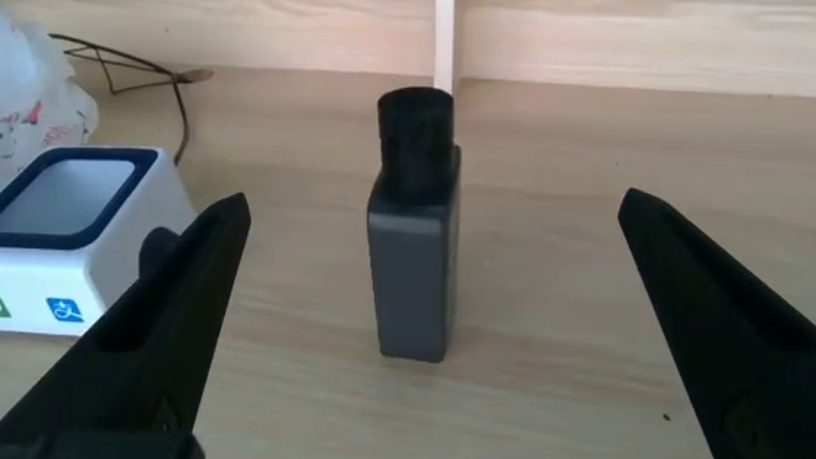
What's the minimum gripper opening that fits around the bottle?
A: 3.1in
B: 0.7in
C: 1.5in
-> C
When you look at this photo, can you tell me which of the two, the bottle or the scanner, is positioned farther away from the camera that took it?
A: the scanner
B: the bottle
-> A
